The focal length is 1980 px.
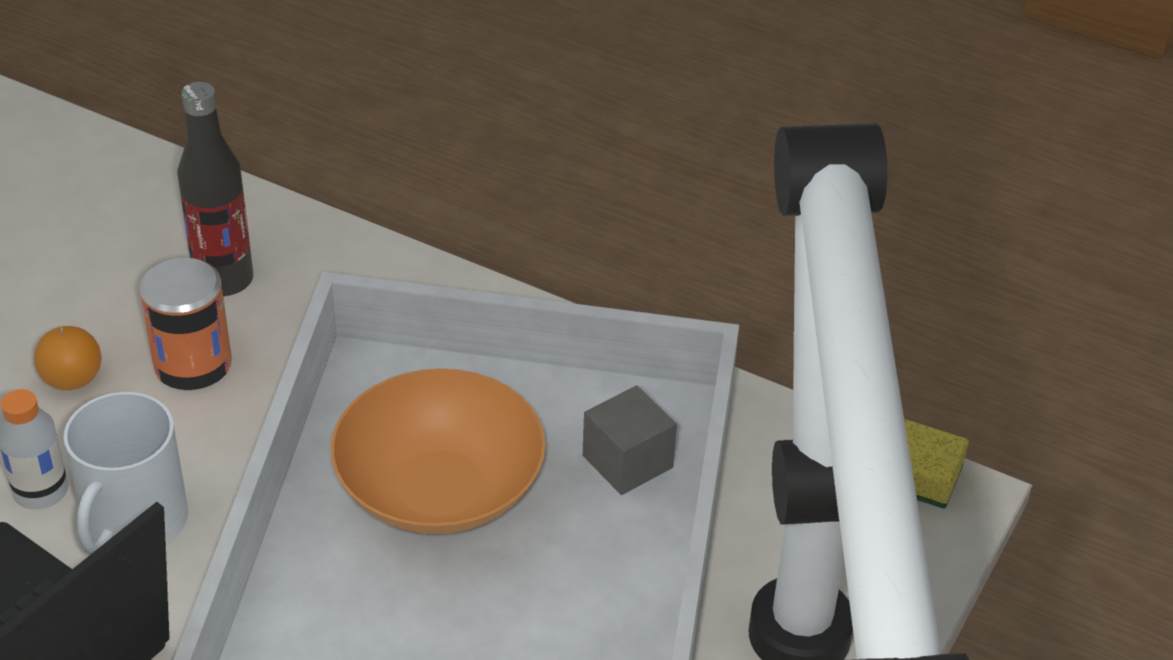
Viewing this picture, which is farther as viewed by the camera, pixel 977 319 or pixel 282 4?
pixel 282 4

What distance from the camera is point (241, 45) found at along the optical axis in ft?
11.476

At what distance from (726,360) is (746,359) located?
1.150 meters

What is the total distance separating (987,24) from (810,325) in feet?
7.407

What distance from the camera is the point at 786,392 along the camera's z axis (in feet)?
6.207

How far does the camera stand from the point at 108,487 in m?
1.665

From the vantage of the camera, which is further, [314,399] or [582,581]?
[314,399]

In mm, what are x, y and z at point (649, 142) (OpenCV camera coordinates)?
(106, -315, 3328)

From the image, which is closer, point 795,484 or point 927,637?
point 927,637

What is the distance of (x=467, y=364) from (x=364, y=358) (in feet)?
0.330

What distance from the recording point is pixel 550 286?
3.065m

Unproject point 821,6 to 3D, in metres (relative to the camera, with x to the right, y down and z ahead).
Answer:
(0.431, -0.594, 3.631)

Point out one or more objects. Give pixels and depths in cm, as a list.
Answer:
- can [186,323]: 180.8 cm

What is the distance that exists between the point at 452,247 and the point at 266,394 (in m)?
1.270

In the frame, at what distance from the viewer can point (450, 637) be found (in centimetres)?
166.8

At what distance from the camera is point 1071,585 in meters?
2.663

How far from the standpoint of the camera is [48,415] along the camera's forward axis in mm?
1730

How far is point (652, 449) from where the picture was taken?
69.79 inches
